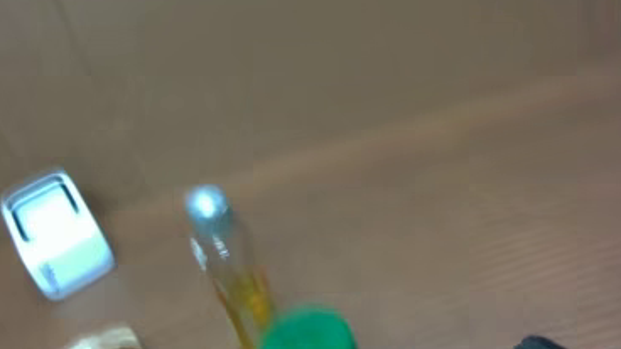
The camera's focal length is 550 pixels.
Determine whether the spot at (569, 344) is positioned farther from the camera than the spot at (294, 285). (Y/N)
N
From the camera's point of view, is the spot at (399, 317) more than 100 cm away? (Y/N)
N
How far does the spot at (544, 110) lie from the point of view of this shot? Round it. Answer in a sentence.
The camera's distance to the spot at (544, 110) comes out to 68 cm.
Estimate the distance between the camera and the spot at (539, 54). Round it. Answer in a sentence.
The range from the camera to the spot at (539, 54) is 74 cm.
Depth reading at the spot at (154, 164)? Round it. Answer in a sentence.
Seen from the camera, the spot at (154, 164) lies at a depth of 73 cm.
